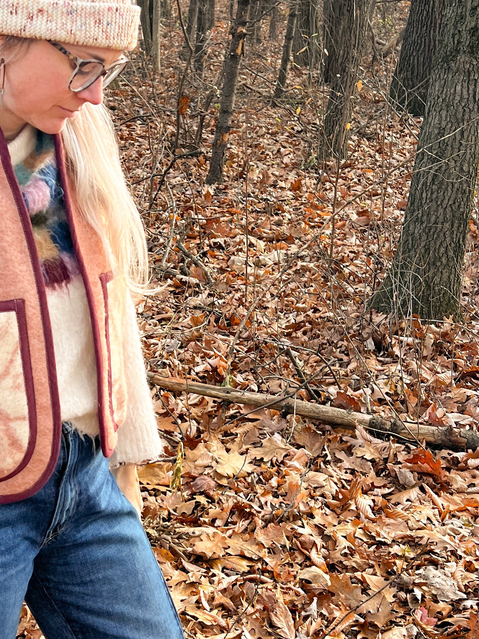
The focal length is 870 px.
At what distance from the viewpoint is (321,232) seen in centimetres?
786

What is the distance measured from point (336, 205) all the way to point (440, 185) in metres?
1.27

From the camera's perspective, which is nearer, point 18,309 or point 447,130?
point 18,309

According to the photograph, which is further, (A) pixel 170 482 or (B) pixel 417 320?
(B) pixel 417 320

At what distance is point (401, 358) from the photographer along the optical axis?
5.68 metres

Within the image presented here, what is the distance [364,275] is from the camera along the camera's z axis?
7.03 metres

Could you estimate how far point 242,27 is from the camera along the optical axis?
25.9 ft

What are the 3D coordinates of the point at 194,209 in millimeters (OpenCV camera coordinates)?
(-443, -1060, 8373)

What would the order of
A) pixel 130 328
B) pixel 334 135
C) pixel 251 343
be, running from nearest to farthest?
pixel 130 328 < pixel 251 343 < pixel 334 135

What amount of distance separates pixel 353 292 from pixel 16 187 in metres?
5.28

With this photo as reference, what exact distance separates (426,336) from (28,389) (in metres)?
4.73

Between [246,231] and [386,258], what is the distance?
1.39m

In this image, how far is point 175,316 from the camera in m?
6.20

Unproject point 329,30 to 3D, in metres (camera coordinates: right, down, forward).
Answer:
(1.04, -3.40, 10.43)

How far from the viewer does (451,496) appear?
4278mm

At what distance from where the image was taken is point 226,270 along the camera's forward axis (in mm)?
7063

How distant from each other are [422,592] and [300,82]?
437 inches

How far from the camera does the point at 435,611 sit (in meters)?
3.45

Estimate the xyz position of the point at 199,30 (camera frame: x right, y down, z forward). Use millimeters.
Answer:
(-461, -3180, 9615)

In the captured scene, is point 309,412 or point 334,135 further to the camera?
point 334,135

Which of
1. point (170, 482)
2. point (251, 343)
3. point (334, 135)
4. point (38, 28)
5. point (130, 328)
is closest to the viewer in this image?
point (38, 28)

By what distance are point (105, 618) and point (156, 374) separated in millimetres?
3503

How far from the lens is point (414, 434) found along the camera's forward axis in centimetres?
472
